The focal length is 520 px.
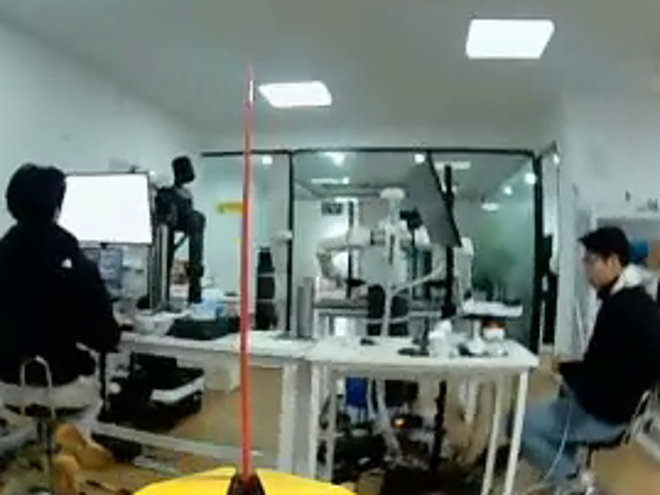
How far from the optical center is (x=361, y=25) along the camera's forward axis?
3.310 metres

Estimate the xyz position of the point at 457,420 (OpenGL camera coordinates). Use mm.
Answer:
(899, -1164, -3335)

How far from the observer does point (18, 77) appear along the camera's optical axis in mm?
2926

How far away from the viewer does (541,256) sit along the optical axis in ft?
17.889

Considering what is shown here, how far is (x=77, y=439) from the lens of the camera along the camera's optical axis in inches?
65.80

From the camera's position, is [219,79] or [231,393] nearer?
[231,393]

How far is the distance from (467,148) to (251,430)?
3.902 metres

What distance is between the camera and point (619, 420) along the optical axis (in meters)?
1.784

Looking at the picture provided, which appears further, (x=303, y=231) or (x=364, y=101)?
(x=303, y=231)

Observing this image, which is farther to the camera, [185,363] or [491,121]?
[491,121]

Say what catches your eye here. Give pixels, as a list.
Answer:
- red tape [246, 287]

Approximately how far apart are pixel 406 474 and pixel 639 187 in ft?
10.967

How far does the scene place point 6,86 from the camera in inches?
110.46

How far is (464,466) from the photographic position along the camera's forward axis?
241.6 cm

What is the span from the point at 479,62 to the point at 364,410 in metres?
2.715

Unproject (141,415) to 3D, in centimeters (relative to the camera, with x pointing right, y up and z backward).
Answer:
(-111.1, -102.0, -284.8)

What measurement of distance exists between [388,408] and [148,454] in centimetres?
140.8

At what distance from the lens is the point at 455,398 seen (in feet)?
12.229
